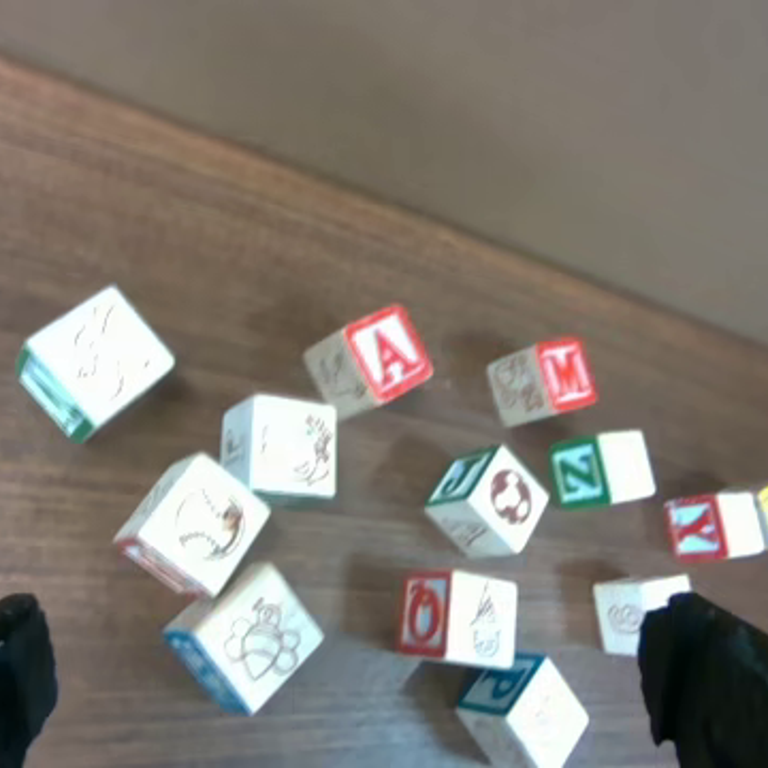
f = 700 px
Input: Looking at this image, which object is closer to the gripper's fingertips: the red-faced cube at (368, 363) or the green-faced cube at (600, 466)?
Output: red-faced cube
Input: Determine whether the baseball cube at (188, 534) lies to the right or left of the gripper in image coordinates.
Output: left
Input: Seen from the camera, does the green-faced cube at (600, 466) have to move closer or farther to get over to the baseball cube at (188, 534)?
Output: closer
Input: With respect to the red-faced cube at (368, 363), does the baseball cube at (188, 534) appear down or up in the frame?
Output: down
